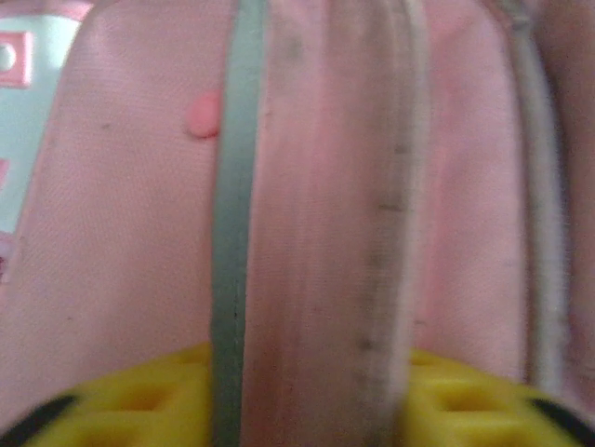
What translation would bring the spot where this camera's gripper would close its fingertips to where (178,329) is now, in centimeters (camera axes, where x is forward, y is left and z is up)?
(0.6, 3.3, 0.6)

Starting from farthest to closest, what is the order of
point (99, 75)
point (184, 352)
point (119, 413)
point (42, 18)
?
point (42, 18)
point (99, 75)
point (184, 352)
point (119, 413)

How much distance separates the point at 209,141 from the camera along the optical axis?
106mm

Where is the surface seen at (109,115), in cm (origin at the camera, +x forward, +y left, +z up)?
(12.1, 6.2, 3.7)

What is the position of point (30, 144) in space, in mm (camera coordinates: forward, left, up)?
(151, 110, 33)

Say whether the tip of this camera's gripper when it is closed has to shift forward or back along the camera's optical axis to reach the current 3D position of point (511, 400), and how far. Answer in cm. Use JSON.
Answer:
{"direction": "back", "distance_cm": 3.0}

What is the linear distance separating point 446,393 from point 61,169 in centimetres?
13.1

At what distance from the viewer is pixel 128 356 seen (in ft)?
0.335

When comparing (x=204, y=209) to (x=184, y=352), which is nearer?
(x=184, y=352)

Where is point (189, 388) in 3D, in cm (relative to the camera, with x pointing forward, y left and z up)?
(6.8, 2.0, -3.0)

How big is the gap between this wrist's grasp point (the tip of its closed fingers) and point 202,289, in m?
0.032

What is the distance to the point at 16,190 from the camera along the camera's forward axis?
0.484 feet

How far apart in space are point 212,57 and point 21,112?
0.102m

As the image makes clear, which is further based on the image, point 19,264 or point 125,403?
point 19,264

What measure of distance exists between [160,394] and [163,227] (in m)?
0.052

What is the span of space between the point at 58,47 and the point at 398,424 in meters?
0.188

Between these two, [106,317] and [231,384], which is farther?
[106,317]

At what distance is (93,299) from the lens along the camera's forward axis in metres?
0.111

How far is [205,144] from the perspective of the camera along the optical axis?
0.107 m

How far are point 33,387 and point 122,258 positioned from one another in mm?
49

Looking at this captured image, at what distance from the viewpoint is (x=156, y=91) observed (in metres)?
0.118

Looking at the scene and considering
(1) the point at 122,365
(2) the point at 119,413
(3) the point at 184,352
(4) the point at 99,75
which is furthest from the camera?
(4) the point at 99,75

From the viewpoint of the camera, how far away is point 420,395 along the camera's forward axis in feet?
0.216

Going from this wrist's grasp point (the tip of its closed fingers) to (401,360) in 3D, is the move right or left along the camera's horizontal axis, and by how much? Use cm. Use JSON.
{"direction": "right", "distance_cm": 1.9}

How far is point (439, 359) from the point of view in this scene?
79mm

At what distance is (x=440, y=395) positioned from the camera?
71 millimetres

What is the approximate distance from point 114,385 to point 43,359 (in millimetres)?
62
